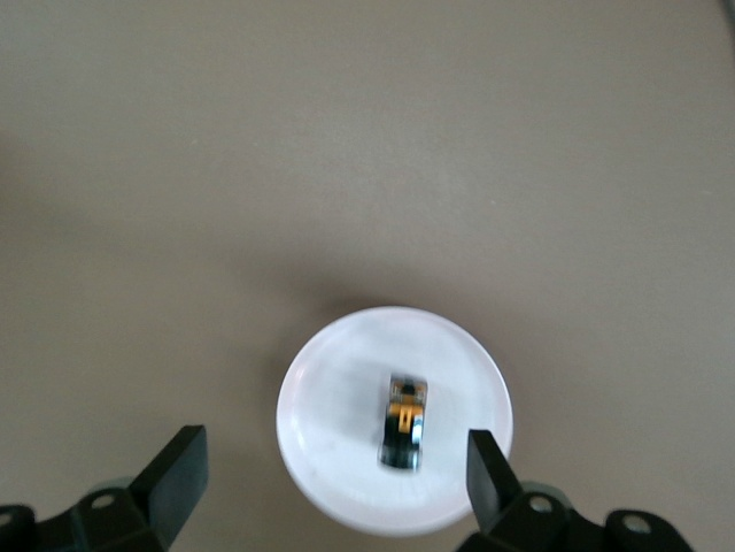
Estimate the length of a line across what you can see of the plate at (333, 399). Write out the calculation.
Physical size ≈ 18.9 cm
Edge pixels: (327, 514), (456, 326)
Size in pixels = √((456 − 327)² + (514 − 326)²) = 228 px
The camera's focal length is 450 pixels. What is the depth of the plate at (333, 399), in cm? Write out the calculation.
Depth = focal length × physical size ÷ size in pixels = 450 × 18.9 ÷ 228 = 37.3 cm
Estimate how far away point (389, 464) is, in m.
0.34
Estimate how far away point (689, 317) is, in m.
0.35
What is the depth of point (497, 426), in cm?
35.2
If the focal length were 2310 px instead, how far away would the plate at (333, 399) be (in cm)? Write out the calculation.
Depth = focal length × physical size ÷ size in pixels = 2310 × 18.9 ÷ 228 = 191.5 cm
